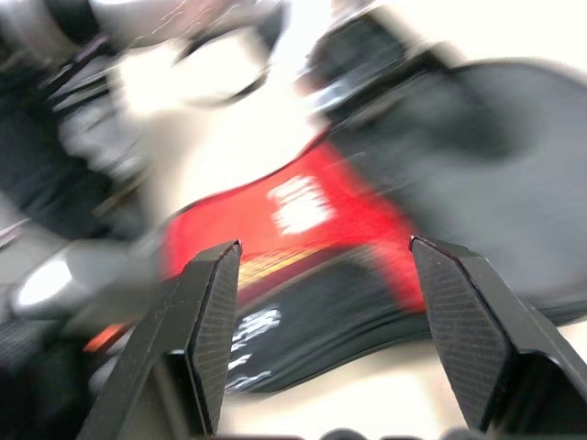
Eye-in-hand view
Please estimate how far pixel (448,159) lies from pixel (506,188). (Unit: m) Roughly is fine.
Answer: 0.04
Could you estimate how far pixel (546,123) is from the camera, in m? Roughly is fine.
Answer: 0.21
Is pixel (404,193) nearer to the point the photo was taken from than pixel (546,68)?
Answer: Yes
How far is pixel (546,68) to pixel (404,193), in m? Roughly is fine.
Answer: 0.14
Guess how far pixel (513,335) is from the lens. (Unit: m) Roughly is fine.
Answer: 0.06
From the camera, how far is pixel (506,188), in m? Roughly is fine.
Answer: 0.20
If you stretched a string from pixel (323,177) straight to pixel (513,335), how long would it be, in m? Roughly is fine.
Answer: 0.16
